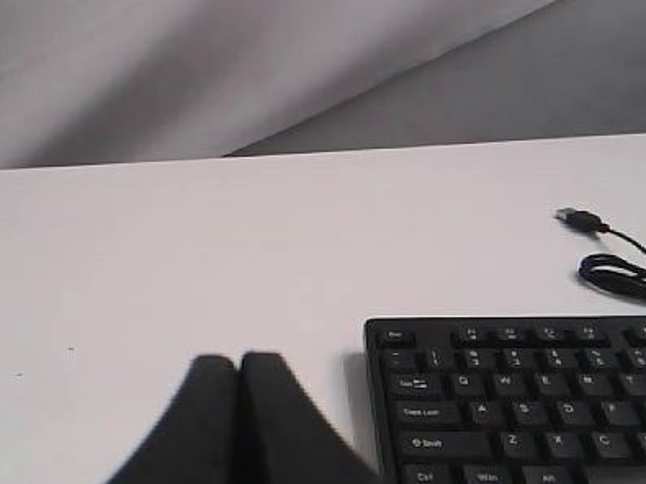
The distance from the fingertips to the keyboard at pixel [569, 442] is 27 cm.
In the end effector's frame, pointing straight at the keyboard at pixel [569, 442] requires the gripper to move down.
